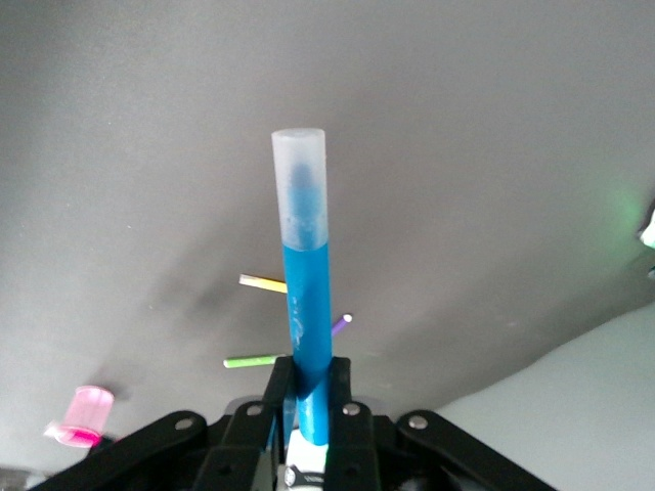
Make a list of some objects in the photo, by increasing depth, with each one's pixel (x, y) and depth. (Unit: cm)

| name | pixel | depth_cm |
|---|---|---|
| yellow marker | [275, 285] | 67.8 |
| purple marker | [345, 319] | 76.0 |
| green marker | [257, 360] | 85.3 |
| pink plastic cup | [82, 427] | 88.1 |

